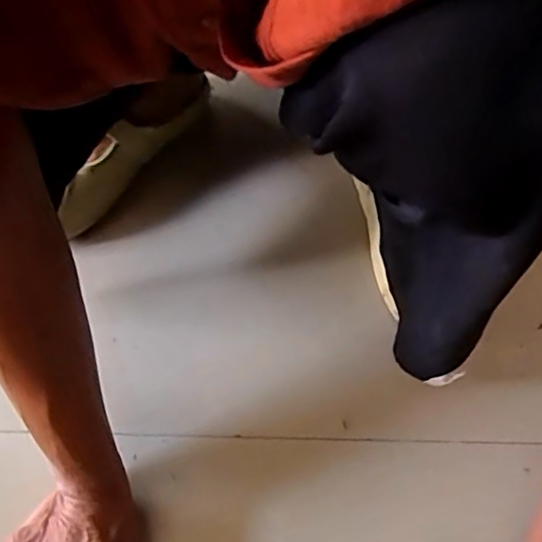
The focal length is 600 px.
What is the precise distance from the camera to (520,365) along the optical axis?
484 millimetres

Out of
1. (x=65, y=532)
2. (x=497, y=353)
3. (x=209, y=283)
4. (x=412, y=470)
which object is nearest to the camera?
(x=65, y=532)

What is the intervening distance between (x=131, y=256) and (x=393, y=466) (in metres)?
0.302

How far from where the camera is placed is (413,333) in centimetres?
42.1

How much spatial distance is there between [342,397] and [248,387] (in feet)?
0.263

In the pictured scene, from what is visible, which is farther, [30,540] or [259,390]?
[259,390]

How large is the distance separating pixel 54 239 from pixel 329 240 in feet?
0.873

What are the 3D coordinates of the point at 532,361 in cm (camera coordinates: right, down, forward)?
(22.0, 7.6, 48.4)

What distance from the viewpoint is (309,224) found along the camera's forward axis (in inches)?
22.62

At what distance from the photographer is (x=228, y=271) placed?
0.568 metres

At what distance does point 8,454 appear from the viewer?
48.9 cm

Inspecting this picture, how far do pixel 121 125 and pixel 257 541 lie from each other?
367mm

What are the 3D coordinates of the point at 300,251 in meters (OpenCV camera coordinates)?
(0.029, -0.016, 0.566)

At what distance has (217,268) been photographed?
0.571 m

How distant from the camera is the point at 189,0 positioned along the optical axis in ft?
0.845

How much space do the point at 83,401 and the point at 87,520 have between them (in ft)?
0.268

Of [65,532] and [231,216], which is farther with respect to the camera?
[231,216]

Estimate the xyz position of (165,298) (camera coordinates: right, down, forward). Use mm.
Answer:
(-93, 27, 550)

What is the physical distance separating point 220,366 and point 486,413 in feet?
0.738

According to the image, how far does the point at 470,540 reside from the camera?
0.407 meters

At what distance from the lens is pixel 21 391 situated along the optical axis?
364 millimetres

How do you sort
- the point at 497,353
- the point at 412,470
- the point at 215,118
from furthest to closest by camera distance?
the point at 215,118 > the point at 497,353 > the point at 412,470

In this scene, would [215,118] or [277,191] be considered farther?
[215,118]
